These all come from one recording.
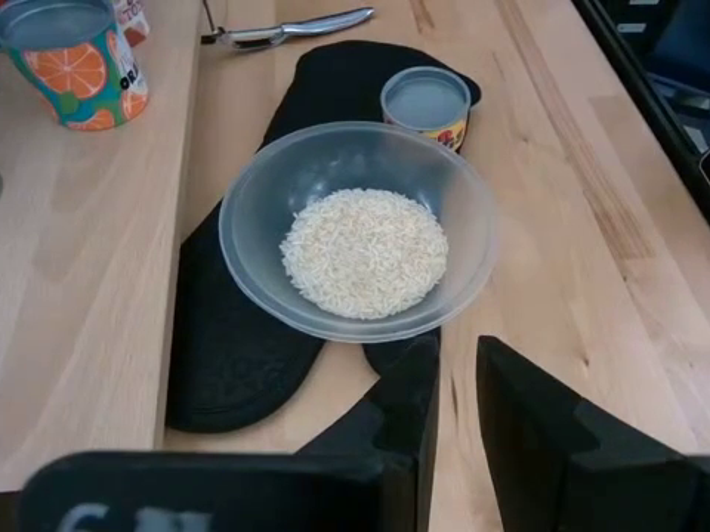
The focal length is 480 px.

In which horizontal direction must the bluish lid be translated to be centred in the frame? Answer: right
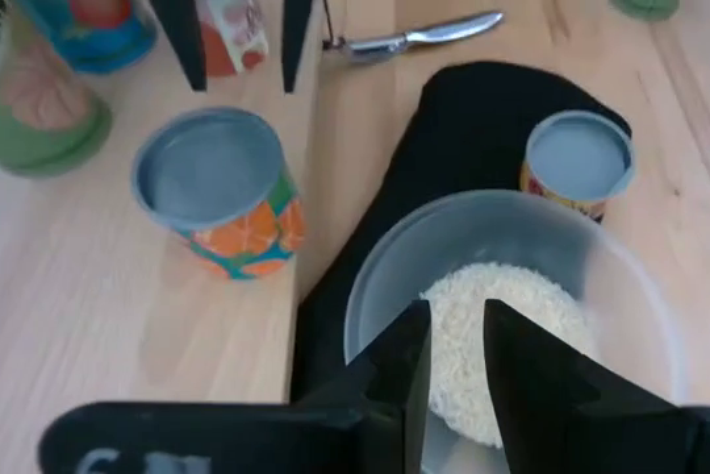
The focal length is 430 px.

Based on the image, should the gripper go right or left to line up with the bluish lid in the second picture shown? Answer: right
